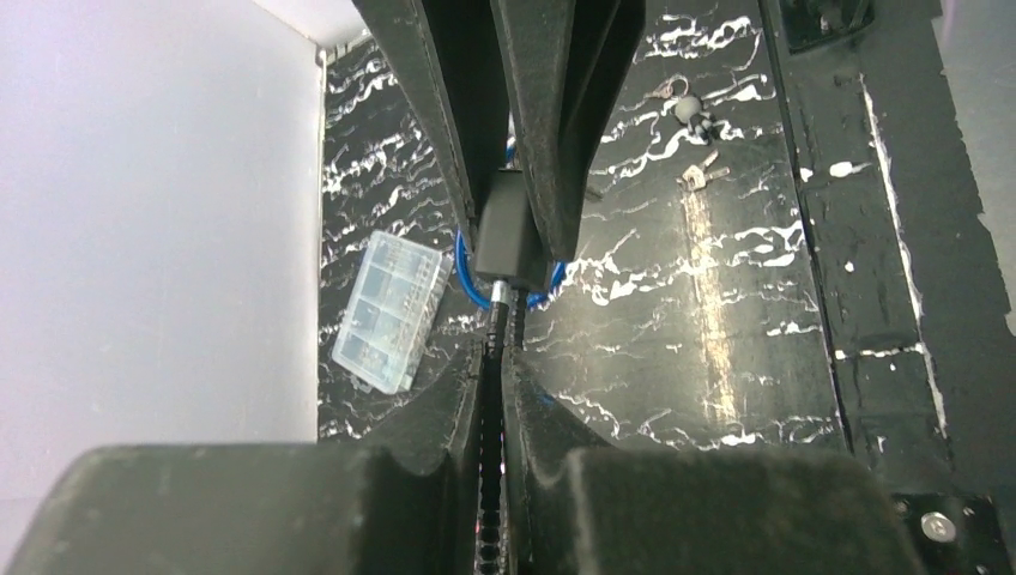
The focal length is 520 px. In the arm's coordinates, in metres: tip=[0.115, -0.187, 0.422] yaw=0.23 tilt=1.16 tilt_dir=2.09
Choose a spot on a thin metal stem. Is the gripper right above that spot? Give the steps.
Thin metal stem: pixel (499, 306)
Going straight down, the gripper lands at: (732, 382)
Gap right in the picture: about 0.006 m (as if seen from straight overhead; perspective puts the point's pixel left of the landing spot)
Gap up in the picture: about 0.013 m
Picture right, in the arm's axes = (cos(yaw), sin(yaw)) = (cos(0.23), sin(0.23)) = (0.974, 0.228)
Picture up, in the arm's axes = (-sin(yaw), cos(yaw)) = (-0.228, 0.974)
Move = gap right * picture right + gap up * picture up = 0.006 * (0.974, 0.228) + 0.013 * (-0.228, 0.974) = (0.003, 0.014) m
New position = tip + move = (0.115, -0.187) + (0.003, 0.014) = (0.118, -0.173) m
Length of the move = sqrt(0.003^2 + 0.014^2) = 0.014 m
Lined up (within 0.02 m)? 0.014 < 0.02, so yes
